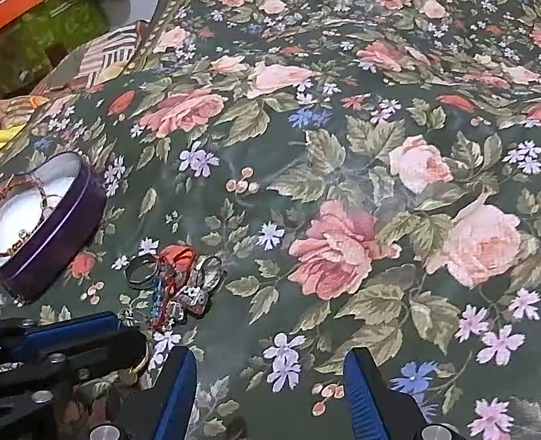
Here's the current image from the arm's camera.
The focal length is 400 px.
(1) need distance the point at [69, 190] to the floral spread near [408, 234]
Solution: approx. 8 inches
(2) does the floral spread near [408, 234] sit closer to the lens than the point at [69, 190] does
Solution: yep
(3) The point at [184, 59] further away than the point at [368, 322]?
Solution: yep
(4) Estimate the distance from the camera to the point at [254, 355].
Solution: approx. 7 inches
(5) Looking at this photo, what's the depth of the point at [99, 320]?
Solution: approx. 7 inches
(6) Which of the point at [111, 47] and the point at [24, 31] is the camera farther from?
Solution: the point at [24, 31]
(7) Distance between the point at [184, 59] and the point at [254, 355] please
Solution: approx. 19 inches
